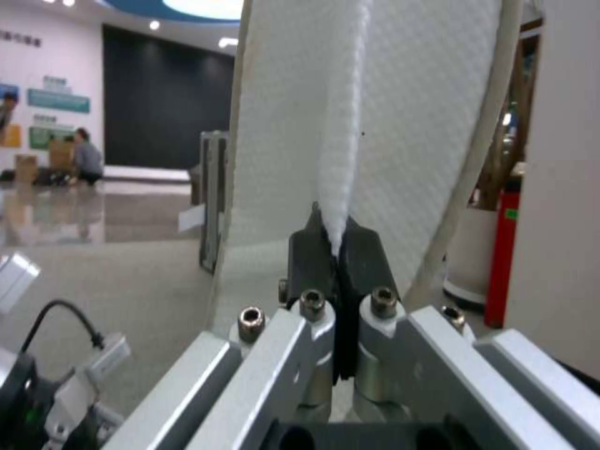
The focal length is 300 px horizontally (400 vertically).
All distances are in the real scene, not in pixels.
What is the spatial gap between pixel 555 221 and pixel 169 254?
92.27 inches

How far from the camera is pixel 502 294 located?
1592 mm

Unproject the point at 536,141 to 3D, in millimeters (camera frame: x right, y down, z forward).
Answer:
(1073, -277, 1353)

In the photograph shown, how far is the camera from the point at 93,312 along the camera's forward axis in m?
1.422

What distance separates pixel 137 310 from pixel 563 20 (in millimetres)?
2193

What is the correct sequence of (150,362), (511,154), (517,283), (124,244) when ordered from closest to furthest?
(150,362), (517,283), (511,154), (124,244)

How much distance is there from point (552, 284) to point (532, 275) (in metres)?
0.079

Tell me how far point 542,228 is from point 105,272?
7.820 feet

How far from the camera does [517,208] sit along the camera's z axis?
154.1 cm

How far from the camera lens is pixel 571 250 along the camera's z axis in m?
1.238

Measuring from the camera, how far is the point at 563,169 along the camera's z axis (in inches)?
49.92

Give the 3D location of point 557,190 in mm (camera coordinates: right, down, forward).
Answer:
(1111, -104, 1283)

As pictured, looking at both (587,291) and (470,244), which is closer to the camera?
(587,291)

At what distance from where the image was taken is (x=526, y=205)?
1.384 meters

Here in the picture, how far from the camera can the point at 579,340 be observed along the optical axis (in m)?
1.215

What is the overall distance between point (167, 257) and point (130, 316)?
0.821 m

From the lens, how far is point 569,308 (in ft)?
4.077

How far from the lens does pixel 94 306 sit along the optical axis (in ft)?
4.829

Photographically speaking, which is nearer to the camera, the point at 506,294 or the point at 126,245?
the point at 506,294

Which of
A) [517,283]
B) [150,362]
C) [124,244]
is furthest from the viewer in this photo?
[124,244]

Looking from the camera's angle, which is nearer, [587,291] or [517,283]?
[587,291]

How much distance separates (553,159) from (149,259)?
2.409m

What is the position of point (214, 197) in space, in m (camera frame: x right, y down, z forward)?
(-0.530, -0.115, 1.833)
